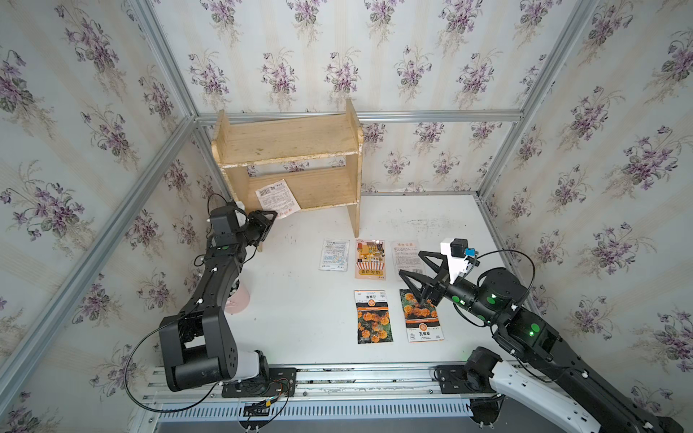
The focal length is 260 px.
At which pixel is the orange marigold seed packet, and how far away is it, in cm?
(374, 324), 84.6 cm
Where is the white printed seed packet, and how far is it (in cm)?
(335, 252), 102.2 cm
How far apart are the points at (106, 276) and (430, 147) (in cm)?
111.8
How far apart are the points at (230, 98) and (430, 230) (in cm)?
91.2
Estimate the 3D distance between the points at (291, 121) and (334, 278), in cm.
56.1
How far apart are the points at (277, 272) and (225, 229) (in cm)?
37.4
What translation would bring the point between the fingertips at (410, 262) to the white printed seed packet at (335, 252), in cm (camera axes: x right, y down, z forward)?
-19.8, 2.8, 39.1
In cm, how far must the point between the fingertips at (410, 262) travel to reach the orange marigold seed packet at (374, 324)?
32.8
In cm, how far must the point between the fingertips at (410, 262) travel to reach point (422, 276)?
8.0
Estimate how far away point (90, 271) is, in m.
0.548
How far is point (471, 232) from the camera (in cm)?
110.4
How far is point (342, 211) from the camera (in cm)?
113.9
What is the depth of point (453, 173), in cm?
119.9
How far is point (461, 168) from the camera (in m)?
1.178
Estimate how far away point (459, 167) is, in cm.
117.5
